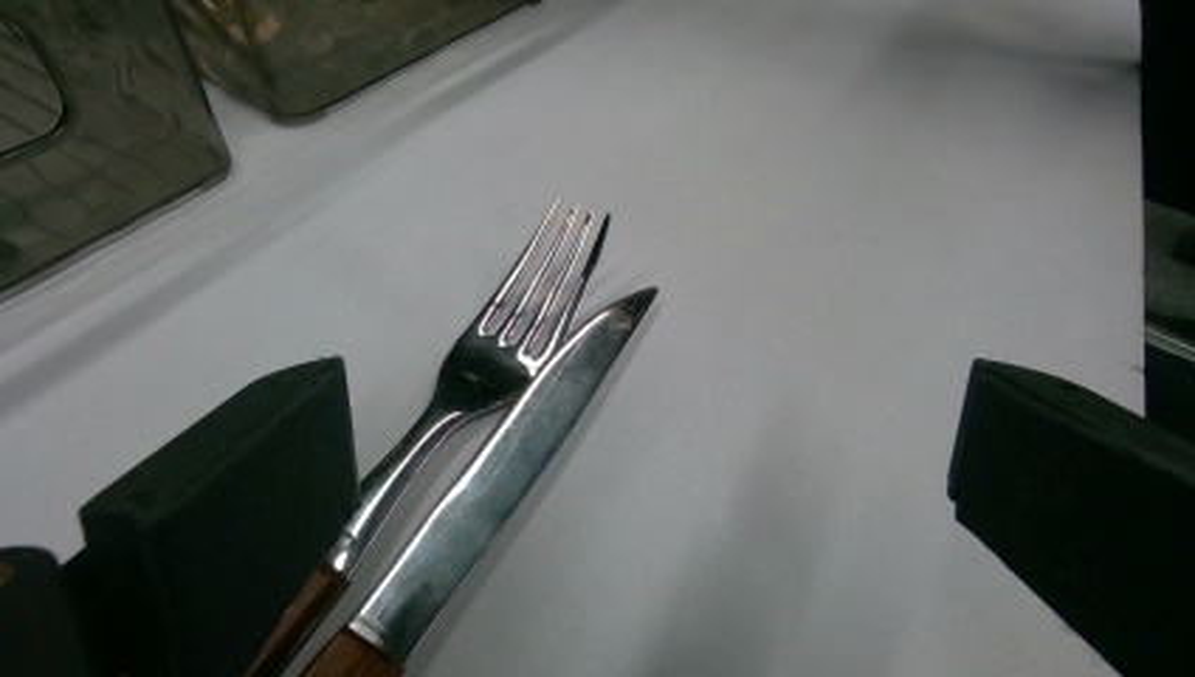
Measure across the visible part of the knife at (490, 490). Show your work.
Physical span ≈ 1.4 cm
Edges: (466, 470), (514, 509)
Apparent span = sqrt((514 - 466)^2 + (509 - 470)^2) = 62 px
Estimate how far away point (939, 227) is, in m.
0.212
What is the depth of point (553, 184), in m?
0.202
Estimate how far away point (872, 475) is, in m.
0.146
